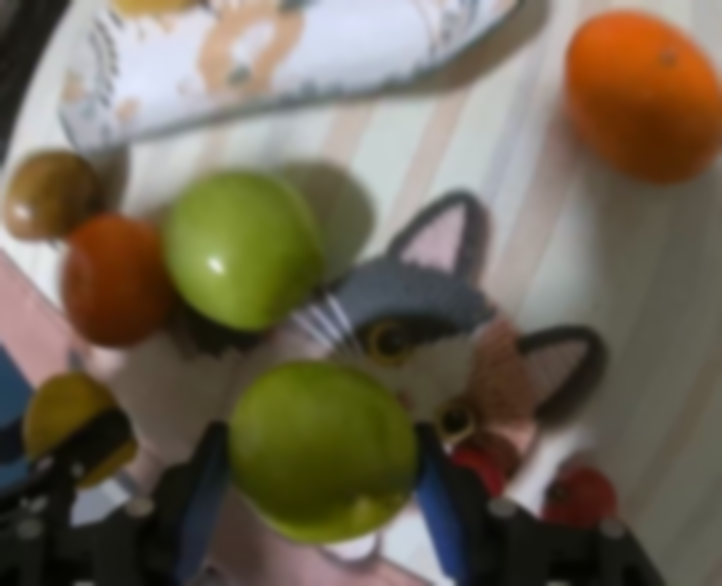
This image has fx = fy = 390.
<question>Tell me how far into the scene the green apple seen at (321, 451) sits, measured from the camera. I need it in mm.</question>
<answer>Around 88 mm</answer>
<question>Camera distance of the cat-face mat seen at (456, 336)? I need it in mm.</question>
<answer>Around 141 mm</answer>
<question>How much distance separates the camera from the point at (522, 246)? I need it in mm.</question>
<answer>Around 134 mm</answer>
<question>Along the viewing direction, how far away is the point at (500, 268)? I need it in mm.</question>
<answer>Around 137 mm</answer>
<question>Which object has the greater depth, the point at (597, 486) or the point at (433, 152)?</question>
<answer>The point at (433, 152)</answer>
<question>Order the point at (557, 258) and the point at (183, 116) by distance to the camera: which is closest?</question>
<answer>The point at (557, 258)</answer>
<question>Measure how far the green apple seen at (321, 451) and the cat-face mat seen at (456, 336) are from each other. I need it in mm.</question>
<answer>Around 73 mm</answer>
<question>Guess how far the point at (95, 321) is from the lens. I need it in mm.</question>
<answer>Around 140 mm</answer>
